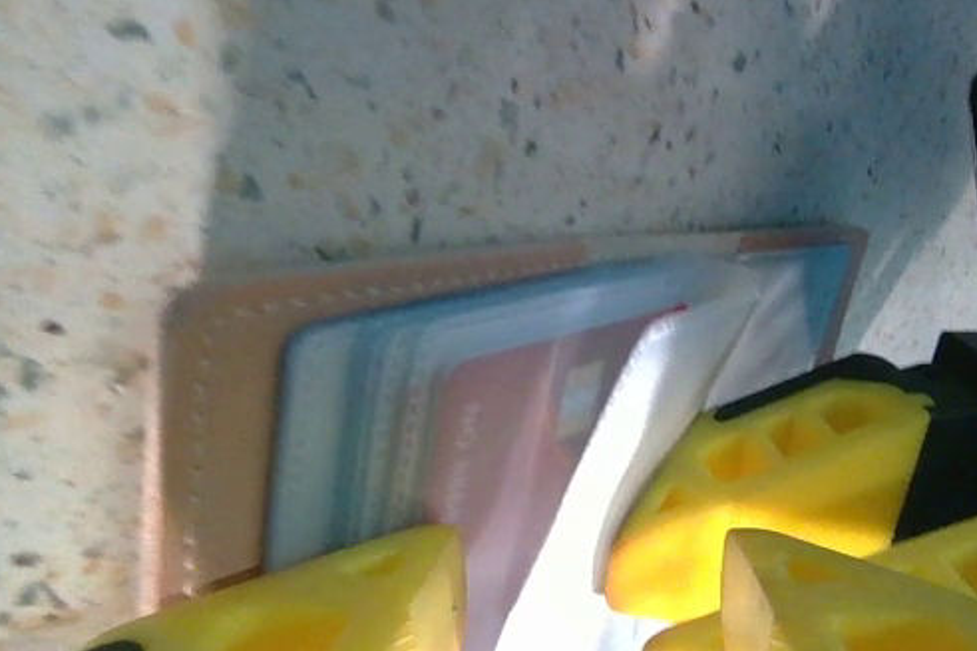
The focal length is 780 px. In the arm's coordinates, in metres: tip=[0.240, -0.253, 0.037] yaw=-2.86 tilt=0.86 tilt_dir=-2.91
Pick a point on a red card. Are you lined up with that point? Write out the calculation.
Red card: pixel (512, 444)
Going straight down, the gripper lands at: (479, 489)
Offset right in the picture ≈ 0.007 m
Offset up in the picture ≈ 0.003 m
Picture right, in the arm's axes = (cos(yaw), sin(yaw)) = (cos(-2.86), sin(-2.86)) = (-0.961, -0.278)
Picture up, in the arm's axes = (-sin(yaw), cos(yaw)) = (0.278, -0.961)
Move = offset right × picture right + offset up × picture up = 0.007 × (-0.961, -0.278) + 0.003 × (0.278, -0.961) = (-0.006, -0.005) m
New position = tip + move = (0.240, -0.253) + (-0.006, -0.005) = (0.234, -0.258) m
Length of the move = √((-0.006)² + (-0.005)²) = 0.008 m
Lined up (within 0.02 m)? 0.008 < 0.02, so yes
